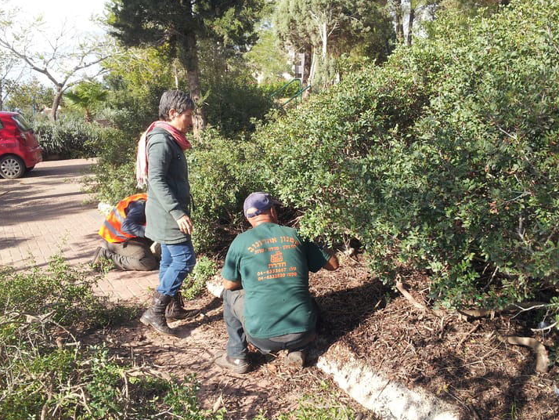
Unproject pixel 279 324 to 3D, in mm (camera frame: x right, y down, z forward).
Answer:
(-2, 785, 3289)

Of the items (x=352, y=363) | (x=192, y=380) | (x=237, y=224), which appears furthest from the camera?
(x=237, y=224)

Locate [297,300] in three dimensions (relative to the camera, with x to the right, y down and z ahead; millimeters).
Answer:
(129, 632, 3340)

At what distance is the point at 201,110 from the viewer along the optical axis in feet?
34.9

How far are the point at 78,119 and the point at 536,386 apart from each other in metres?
23.7

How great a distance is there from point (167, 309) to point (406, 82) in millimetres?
3059

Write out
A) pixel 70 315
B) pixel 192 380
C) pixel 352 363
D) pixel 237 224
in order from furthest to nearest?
pixel 237 224
pixel 70 315
pixel 352 363
pixel 192 380

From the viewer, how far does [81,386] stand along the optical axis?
262cm

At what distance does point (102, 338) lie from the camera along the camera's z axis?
4.05 m

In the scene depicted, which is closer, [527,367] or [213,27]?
[527,367]

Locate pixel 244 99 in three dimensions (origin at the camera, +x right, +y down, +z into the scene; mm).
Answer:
(-806, -2547, 11172)

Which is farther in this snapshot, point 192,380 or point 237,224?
point 237,224

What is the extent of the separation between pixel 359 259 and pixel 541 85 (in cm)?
239

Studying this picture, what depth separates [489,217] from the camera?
2.69 m

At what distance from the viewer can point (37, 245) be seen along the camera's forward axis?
7174 millimetres

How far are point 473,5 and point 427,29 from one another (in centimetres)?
845

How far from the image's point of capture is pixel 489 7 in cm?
1087

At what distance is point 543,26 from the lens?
157 inches

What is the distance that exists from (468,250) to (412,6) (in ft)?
80.9

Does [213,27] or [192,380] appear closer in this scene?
[192,380]

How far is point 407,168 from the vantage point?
10.1ft

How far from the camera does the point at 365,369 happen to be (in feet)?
10.4

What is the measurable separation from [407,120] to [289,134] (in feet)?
3.86
